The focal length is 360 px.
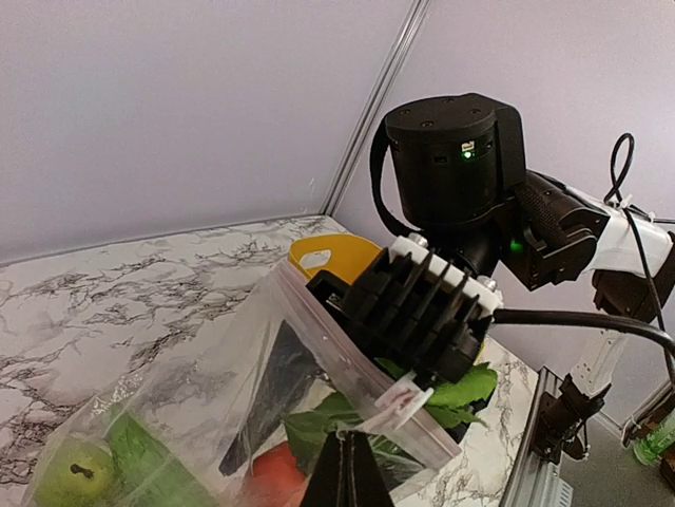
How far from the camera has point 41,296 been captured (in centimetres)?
36.7

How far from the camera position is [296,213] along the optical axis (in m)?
0.943

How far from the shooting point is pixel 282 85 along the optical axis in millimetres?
648

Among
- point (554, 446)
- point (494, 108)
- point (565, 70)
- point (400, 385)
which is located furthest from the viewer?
point (565, 70)

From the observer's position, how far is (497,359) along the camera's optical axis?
71.0 cm

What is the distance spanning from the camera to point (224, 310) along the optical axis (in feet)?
1.708

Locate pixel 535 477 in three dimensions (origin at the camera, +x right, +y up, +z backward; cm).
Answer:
(30.7, -34.9, -44.3)

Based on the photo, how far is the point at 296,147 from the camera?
789mm

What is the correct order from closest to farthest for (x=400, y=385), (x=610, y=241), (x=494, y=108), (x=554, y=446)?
(x=400, y=385) → (x=494, y=108) → (x=610, y=241) → (x=554, y=446)

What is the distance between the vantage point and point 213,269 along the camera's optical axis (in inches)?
23.16

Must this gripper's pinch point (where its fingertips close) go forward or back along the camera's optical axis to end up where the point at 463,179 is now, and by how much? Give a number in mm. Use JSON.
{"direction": "forward", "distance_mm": 72}

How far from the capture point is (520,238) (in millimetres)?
199

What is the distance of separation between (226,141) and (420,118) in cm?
55.5

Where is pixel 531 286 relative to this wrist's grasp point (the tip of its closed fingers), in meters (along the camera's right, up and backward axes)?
(0.115, 0.037, -0.108)

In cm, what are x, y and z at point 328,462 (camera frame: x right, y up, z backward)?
(-0.4, -4.7, -7.5)

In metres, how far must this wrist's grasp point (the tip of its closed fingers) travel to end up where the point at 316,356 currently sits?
0.062

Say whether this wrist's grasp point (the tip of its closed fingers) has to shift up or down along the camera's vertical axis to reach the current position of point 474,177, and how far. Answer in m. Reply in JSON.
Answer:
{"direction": "up", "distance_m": 0.094}

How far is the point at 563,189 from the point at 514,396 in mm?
527

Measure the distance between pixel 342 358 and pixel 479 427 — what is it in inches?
19.21

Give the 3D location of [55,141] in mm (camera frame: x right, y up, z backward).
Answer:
(-413, 171, -374)

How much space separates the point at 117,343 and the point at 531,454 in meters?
0.654

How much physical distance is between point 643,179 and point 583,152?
0.148 m

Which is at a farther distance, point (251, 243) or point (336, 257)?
point (251, 243)

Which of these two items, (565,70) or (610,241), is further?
(565,70)

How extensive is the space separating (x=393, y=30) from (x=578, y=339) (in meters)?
0.886

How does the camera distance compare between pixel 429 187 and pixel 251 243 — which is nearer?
pixel 429 187

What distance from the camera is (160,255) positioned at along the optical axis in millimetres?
561
